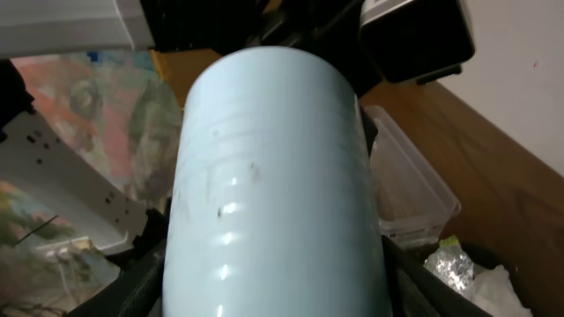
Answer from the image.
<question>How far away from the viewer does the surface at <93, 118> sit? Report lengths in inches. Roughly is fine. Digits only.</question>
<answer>35</answer>
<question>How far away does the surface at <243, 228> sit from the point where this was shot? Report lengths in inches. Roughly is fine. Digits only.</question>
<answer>3</answer>
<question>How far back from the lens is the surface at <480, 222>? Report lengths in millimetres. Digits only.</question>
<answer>504</answer>
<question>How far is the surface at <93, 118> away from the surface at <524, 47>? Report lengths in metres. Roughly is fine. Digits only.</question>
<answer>1.14</answer>
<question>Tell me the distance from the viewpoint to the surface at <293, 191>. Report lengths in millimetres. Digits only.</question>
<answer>75</answer>
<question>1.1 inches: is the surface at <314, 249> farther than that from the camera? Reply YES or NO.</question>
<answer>YES</answer>
